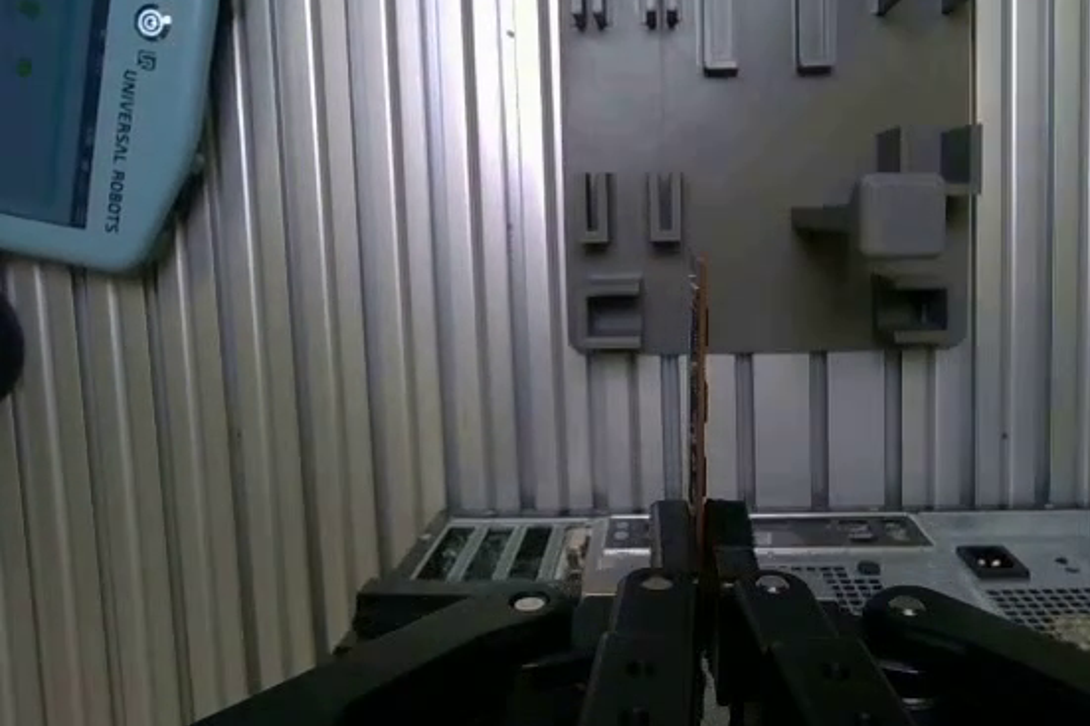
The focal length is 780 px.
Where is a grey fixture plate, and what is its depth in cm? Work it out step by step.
Location: (744, 56)
Edge pixels: (562, 139), (977, 133)
Span in pixels = √((977 − 562)² + (139 − 133)²) = 415 px
Actual span ≈ 20.0 cm
Depth = focal length × actual span / span in pixels = 780 × 20.0 / 415 = 37.6 cm
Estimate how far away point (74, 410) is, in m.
0.427
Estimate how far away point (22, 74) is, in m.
0.380
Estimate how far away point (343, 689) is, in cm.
8.8
